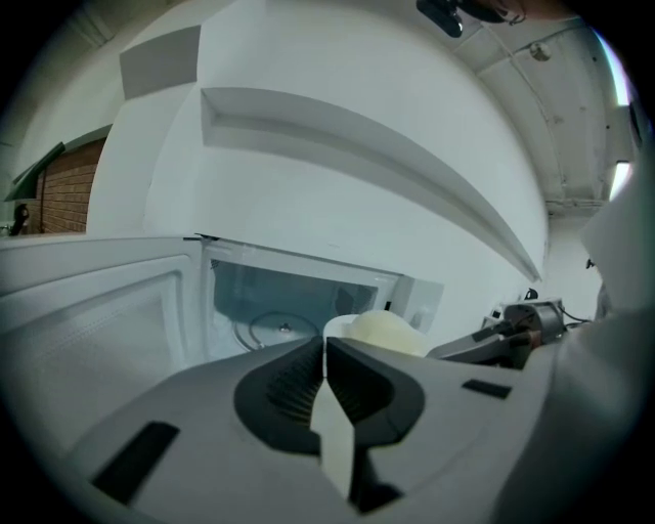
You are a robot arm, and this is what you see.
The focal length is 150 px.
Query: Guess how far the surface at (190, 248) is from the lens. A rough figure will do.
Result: 153mm
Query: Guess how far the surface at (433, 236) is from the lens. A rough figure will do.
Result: 692mm
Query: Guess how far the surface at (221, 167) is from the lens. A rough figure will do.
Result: 444mm
